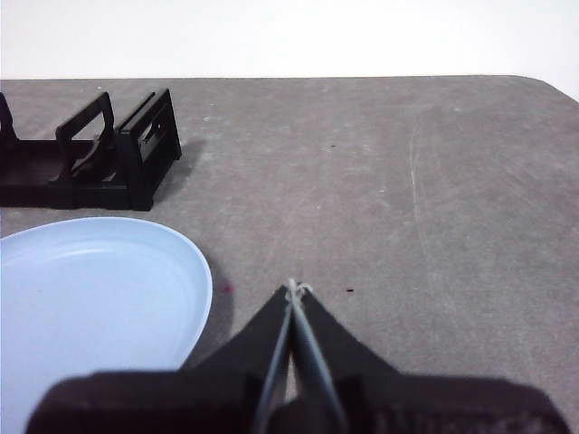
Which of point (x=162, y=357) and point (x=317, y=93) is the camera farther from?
point (x=317, y=93)
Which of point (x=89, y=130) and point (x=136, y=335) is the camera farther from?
point (x=89, y=130)
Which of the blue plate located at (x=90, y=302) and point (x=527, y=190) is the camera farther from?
point (x=527, y=190)
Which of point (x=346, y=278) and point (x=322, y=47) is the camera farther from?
point (x=322, y=47)
